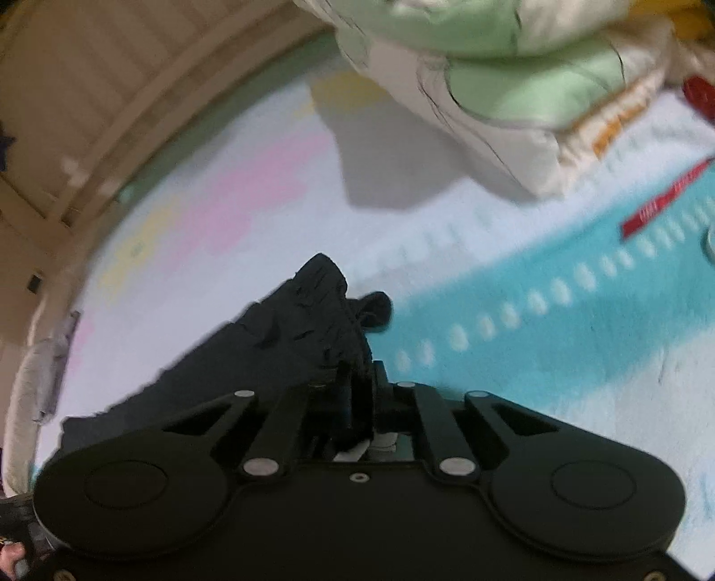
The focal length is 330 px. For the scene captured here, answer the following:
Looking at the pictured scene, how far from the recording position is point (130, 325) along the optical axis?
513mm

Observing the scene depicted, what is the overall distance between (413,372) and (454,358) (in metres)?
0.03

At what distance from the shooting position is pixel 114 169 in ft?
3.28

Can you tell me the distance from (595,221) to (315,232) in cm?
26.9

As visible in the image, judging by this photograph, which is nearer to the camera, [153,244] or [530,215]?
[530,215]

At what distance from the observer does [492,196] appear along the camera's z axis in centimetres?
25.6

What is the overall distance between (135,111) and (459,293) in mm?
1290

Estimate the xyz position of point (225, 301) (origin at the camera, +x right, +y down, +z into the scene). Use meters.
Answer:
(-0.163, 0.002, 0.371)

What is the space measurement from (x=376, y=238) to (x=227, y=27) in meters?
1.05

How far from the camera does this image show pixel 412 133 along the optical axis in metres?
0.36

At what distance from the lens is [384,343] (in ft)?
0.78

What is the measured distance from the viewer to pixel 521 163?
228mm

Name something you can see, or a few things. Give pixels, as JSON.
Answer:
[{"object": "pants", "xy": [313, 322]}, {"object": "turquoise band", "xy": [559, 322]}]

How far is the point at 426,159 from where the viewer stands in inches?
12.68

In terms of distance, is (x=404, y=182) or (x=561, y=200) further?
(x=404, y=182)

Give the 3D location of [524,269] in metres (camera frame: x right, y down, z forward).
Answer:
(0.110, -0.021, 0.211)

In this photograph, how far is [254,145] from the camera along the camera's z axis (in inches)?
24.14

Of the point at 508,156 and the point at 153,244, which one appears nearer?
the point at 508,156
